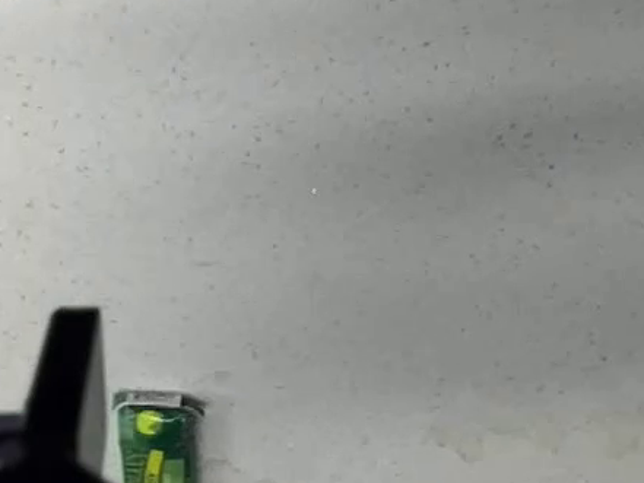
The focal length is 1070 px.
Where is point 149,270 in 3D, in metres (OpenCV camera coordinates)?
(-0.095, 0.016, 0.582)

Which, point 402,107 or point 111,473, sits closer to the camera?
point 402,107

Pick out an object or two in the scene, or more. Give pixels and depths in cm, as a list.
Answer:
- sachet (154, 454): 62.0 cm

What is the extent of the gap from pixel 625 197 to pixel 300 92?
17.9 centimetres

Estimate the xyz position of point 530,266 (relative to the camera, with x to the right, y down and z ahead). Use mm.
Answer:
(110, 13, 593)

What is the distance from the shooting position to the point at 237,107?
548 mm

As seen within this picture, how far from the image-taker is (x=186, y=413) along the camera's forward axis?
0.615 metres

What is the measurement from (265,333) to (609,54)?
23.0cm

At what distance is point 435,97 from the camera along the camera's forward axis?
1.814 feet

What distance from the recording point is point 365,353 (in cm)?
61.0

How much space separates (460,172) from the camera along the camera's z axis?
570mm

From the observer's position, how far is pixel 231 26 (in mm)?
531

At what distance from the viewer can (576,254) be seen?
23.34 inches

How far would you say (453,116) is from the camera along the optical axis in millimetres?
557

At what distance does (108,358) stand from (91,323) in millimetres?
468

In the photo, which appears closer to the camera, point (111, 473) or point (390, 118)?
point (390, 118)

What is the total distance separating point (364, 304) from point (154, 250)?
4.70 inches
